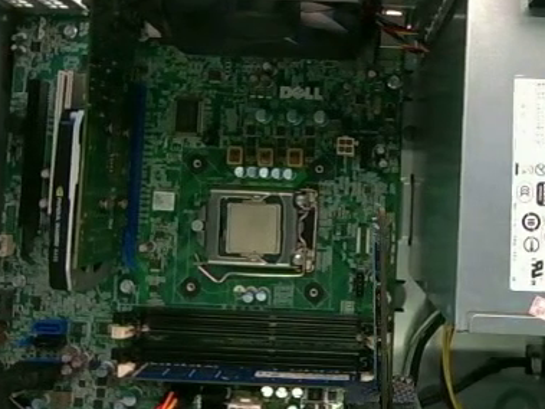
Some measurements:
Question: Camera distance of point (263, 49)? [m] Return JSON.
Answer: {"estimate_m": 0.296}

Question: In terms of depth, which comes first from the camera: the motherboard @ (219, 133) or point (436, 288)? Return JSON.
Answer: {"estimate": "point (436, 288)"}

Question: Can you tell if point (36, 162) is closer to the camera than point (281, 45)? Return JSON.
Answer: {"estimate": false}

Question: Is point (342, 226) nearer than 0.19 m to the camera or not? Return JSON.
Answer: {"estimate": false}

